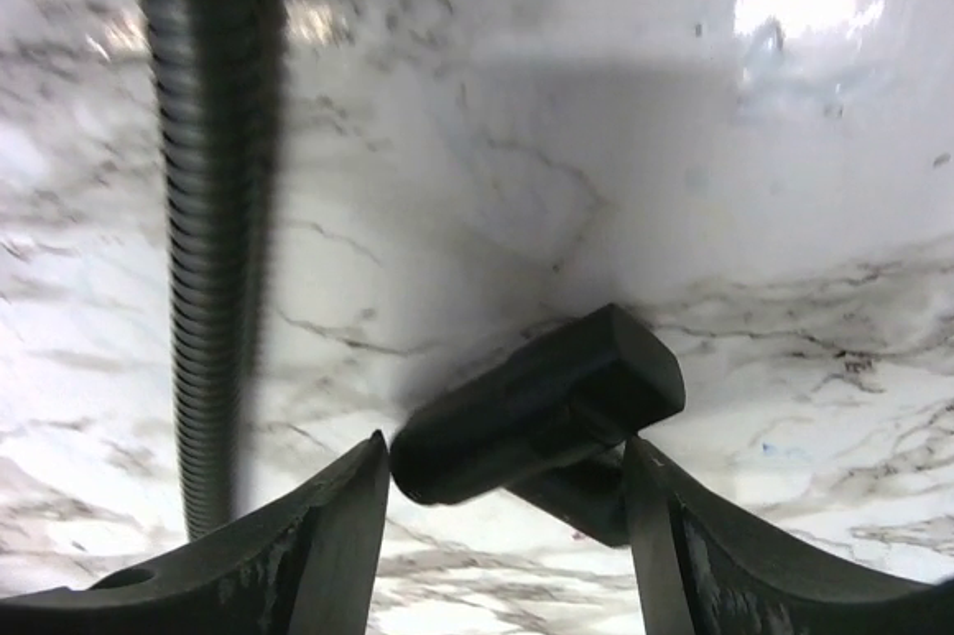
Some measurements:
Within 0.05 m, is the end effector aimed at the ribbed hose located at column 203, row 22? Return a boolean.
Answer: false
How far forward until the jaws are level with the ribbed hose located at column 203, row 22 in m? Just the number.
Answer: 0.007
